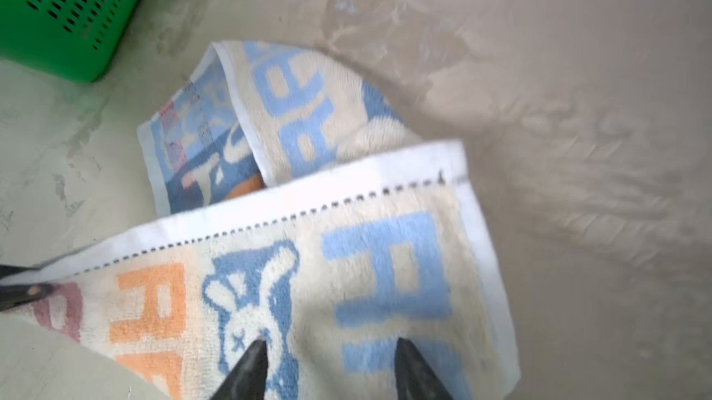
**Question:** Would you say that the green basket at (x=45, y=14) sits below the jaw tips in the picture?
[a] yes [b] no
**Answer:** b

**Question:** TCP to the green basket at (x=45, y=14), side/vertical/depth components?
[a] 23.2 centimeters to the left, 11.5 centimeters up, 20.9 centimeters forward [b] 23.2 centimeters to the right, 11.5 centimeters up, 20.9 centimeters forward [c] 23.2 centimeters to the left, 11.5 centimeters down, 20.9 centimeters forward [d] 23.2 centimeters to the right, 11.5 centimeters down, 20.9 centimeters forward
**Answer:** a

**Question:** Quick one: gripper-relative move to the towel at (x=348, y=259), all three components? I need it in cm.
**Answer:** 0.8 centimeters to the right, 1.6 centimeters up, 3.0 centimeters forward.

